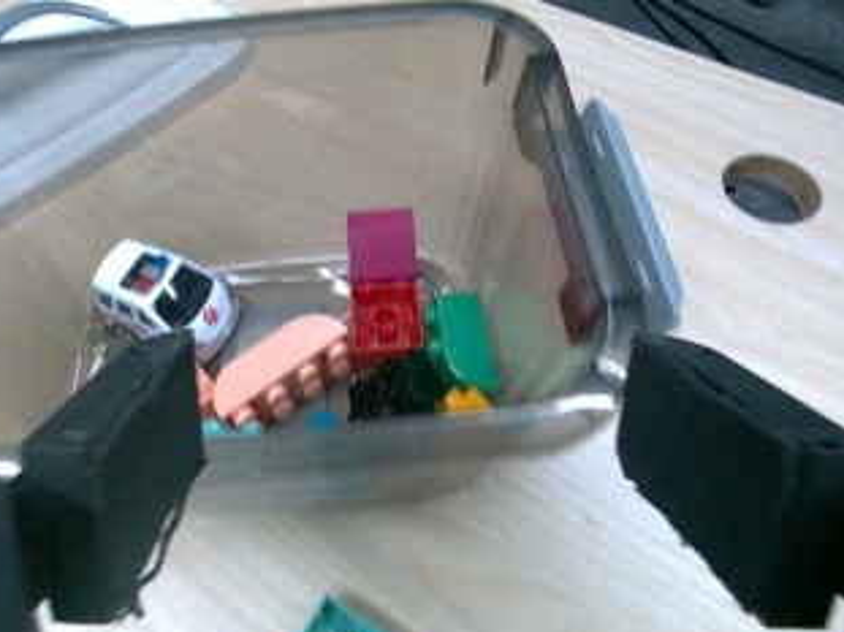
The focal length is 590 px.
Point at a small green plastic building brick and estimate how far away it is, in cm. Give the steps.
Location: (459, 359)
Edge pixels: (427, 344), (489, 344)
Size in the image = 489 - 427 = 62 px
Real size ~ 2.6 cm
Depth = focal length * real size / size in the image = 590 * 2.6 / 62 = 24.7 cm
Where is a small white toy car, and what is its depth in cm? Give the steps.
Location: (161, 294)
Edge pixels: (99, 267), (230, 332)
Size in the image = sqrt((230 - 99)**2 + (332 - 267)**2) = 146 px
Real size ~ 6.7 cm
Depth = focal length * real size / size in the image = 590 * 6.7 / 146 = 27.1 cm
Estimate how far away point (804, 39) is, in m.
1.29
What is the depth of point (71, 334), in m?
0.30
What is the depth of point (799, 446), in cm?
6.4
